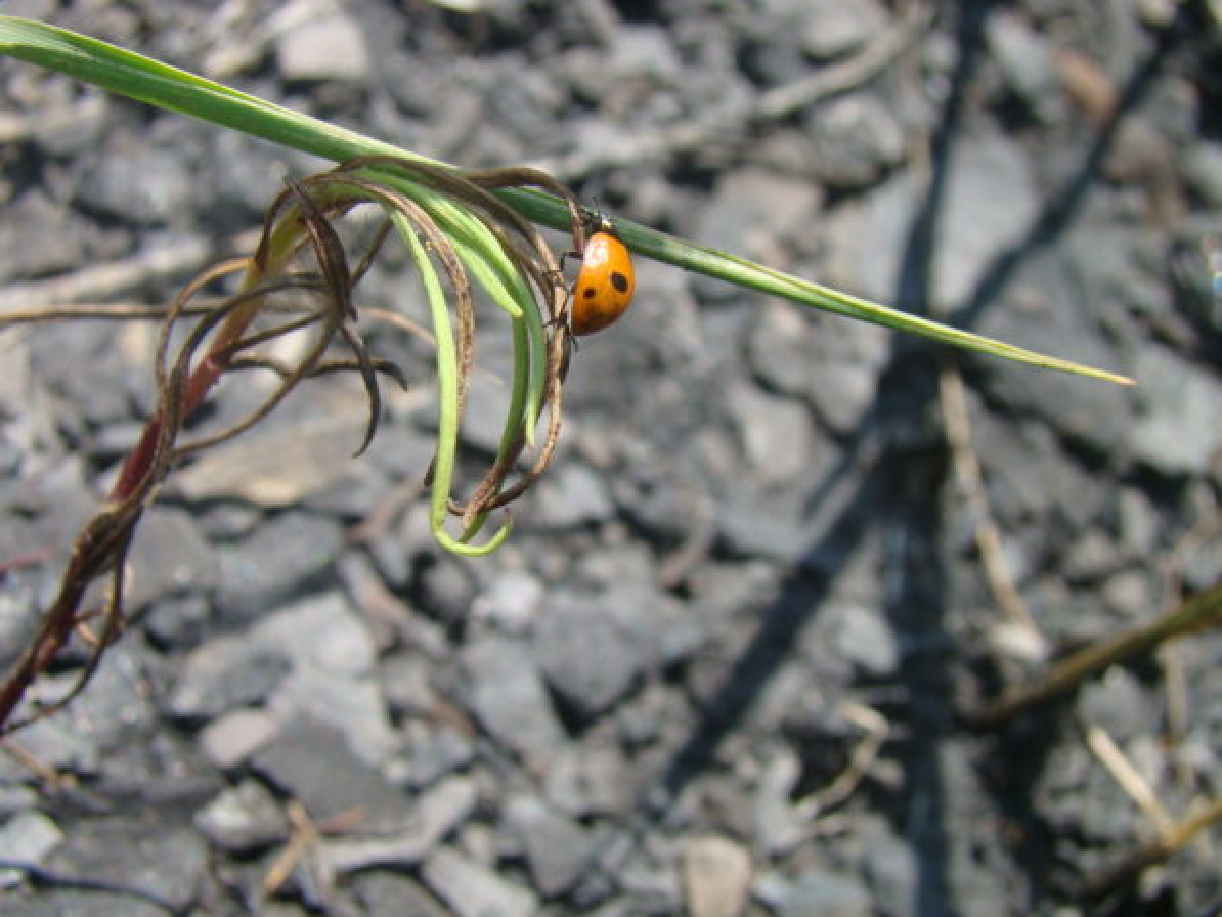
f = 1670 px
Operator: gripper aperture needed for the gray rock located at column 961, row 224? A rough figure will do.
Robot: 20 millimetres
Operator: The dry stick located at column 979, row 500 length? A rough figure will do.
Robot: 28 millimetres
Operator: For a two-finger grasp, how wide is the dry stick located at column 979, row 500? A rough figure will do.
Robot: 2 millimetres
Operator: Give me the direct distance from the ladybug located at column 602, row 281 to the dry stick located at column 979, row 500. A rough figure will do.
Robot: 64 millimetres
Operator: Estimate depth: the gray rock located at column 961, row 224. A rough figure will do.
Robot: 172 millimetres
